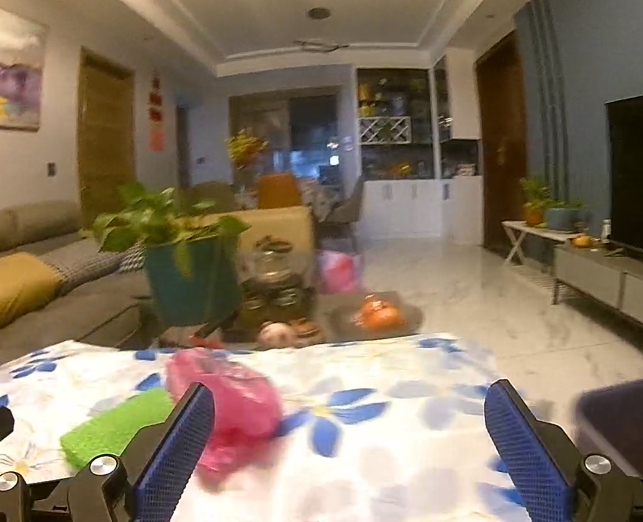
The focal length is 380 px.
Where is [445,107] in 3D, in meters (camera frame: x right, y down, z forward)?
(1.469, -1.914, 4.180)

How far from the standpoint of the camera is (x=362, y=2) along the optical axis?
9.841ft

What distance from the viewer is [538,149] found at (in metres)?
2.630

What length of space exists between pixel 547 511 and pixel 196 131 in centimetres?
527.6

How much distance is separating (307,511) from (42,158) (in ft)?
8.618

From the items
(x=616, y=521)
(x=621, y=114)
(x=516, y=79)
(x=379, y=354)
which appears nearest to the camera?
(x=616, y=521)

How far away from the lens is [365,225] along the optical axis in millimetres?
4785

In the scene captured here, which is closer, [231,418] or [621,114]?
[231,418]

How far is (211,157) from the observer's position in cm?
477.5

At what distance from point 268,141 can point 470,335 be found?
3894mm

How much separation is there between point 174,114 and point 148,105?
0.657 m

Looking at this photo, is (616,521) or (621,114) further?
(621,114)

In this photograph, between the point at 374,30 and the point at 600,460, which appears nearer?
the point at 600,460

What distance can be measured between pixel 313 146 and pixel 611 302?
158.42 inches

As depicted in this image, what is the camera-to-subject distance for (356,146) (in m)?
4.646

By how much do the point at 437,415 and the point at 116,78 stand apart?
12.008 ft

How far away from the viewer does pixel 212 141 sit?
4730 mm

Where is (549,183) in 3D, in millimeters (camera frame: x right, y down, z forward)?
(1764, -647, 2531)

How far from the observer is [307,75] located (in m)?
4.510

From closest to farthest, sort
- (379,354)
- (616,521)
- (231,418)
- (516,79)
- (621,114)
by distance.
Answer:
(616,521) → (231,418) → (379,354) → (621,114) → (516,79)

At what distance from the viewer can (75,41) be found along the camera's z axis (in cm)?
202.5

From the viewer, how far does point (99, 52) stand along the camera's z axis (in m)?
2.372

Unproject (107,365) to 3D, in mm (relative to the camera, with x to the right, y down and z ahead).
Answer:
(-292, 133, 436)
